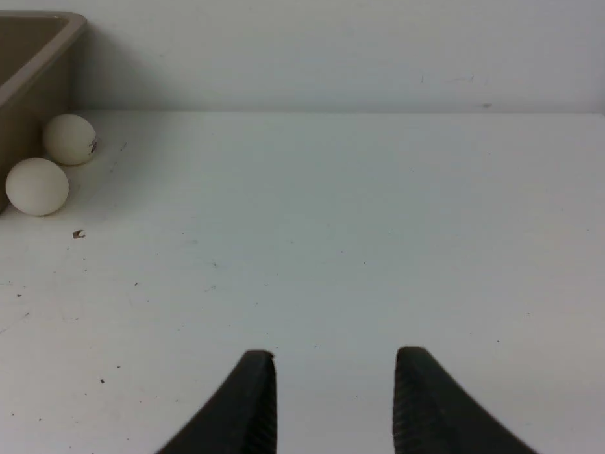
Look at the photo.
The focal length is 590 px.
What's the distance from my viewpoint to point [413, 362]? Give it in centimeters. That's 10.6 cm.
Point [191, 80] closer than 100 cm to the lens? Yes.
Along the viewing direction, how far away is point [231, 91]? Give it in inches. 22.6 in, roughly.
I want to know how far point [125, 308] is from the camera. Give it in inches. It's 13.8 in away.
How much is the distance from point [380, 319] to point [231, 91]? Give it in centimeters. Estimated: 31.7 cm.
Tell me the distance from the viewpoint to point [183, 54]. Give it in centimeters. I'd estimate 55.3 cm.
